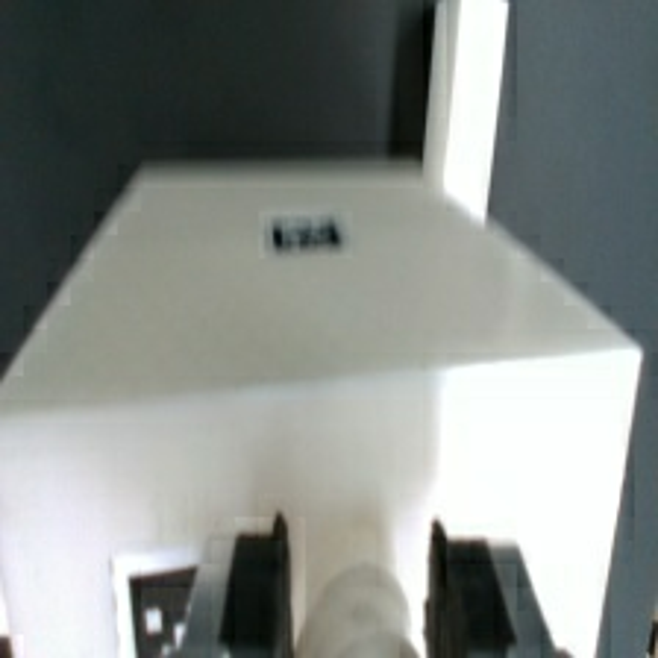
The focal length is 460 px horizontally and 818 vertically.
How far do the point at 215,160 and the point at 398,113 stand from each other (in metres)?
0.086

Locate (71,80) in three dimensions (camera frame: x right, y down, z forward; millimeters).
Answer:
(-113, -59, 201)

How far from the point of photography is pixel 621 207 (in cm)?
24.3

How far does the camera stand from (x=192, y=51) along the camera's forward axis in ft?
0.673

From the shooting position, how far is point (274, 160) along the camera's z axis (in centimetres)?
21.7

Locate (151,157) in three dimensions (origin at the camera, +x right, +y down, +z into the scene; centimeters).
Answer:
(-8.2, -4.2, 21.0)

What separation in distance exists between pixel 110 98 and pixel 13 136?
4.2 centimetres

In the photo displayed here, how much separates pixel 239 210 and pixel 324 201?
2.9cm

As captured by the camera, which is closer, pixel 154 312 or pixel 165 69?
pixel 154 312

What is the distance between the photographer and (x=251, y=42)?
0.207m

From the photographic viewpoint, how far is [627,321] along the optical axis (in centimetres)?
25.5

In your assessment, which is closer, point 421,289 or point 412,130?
point 421,289

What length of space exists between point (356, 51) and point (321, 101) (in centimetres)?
2.1

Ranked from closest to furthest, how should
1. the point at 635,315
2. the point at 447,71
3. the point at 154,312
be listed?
the point at 154,312 → the point at 447,71 → the point at 635,315

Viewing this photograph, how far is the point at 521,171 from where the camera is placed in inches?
9.17

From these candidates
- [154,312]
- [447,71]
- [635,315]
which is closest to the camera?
[154,312]

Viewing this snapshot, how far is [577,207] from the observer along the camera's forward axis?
240 millimetres

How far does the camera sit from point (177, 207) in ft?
0.487

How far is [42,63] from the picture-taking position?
198 millimetres

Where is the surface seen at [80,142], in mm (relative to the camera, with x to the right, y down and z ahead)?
(-111, -45, 205)

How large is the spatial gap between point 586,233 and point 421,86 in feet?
0.327

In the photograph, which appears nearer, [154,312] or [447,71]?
[154,312]
